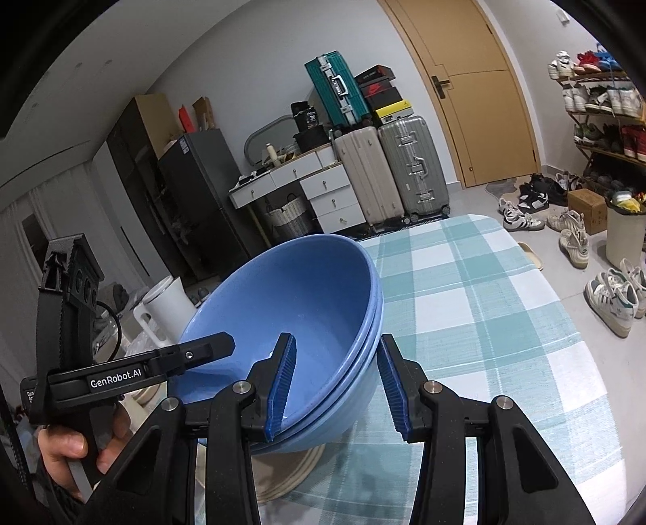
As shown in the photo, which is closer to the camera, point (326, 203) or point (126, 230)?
point (326, 203)

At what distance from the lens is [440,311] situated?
0.34 metres

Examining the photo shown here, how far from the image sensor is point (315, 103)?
1.89 m

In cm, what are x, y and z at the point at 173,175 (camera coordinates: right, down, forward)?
(-169.5, -107.7, 202.4)

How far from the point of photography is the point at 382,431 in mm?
223

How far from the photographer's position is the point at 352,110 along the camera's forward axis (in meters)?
1.59

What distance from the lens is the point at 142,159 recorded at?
2.05 metres

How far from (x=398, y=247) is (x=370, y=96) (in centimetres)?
170.6

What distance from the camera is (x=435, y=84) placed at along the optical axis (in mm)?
1661

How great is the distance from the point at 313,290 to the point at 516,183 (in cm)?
259.3

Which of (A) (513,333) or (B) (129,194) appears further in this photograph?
(B) (129,194)

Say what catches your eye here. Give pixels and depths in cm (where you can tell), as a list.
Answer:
- beige plate (291, 481): 17.8 cm
- table (485, 303): 31.0 cm
- white bin (623, 237)

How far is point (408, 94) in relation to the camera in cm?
178.1

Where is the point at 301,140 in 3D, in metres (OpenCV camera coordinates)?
(-0.266, -1.128, 1.796)

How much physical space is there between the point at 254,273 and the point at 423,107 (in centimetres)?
246.8

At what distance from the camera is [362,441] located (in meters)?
0.22

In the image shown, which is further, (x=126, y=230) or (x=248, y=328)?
(x=126, y=230)

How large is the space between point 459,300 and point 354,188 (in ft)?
5.66
